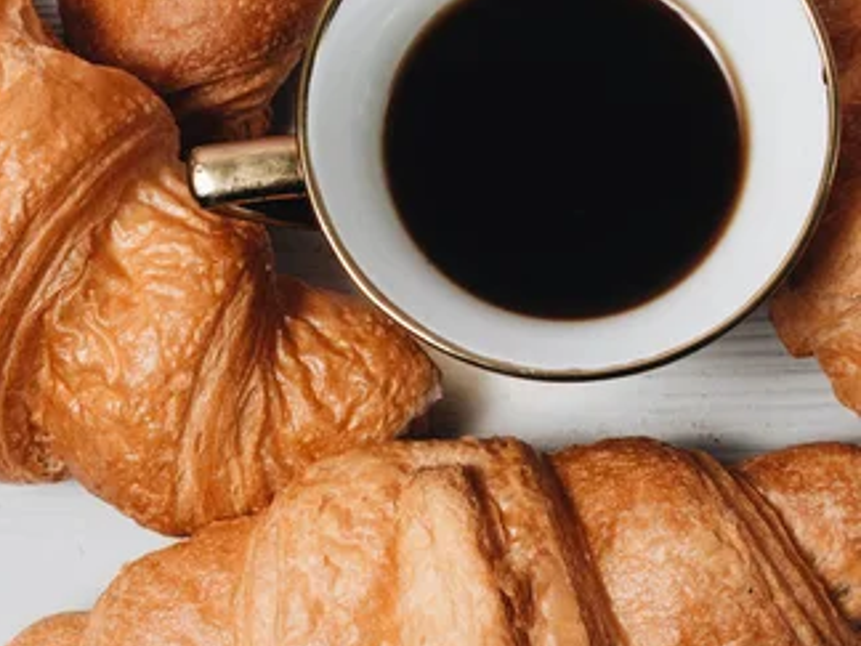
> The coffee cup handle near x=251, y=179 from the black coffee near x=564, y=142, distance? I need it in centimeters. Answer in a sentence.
The direct distance between the coffee cup handle near x=251, y=179 and the black coffee near x=564, y=142 works out to 5.4 cm.
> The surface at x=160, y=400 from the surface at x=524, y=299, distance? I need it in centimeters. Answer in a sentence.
The direct distance between the surface at x=160, y=400 and the surface at x=524, y=299 works out to 6.2 cm.
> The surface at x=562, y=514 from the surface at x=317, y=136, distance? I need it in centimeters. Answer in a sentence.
The direct distance between the surface at x=562, y=514 and the surface at x=317, y=136 works out to 7.4 cm.
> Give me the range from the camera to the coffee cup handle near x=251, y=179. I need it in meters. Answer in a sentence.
Along the camera's viewing axis, the coffee cup handle near x=251, y=179 is 0.402 m out.
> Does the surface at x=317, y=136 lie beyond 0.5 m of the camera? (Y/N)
N
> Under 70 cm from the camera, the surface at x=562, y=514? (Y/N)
Y
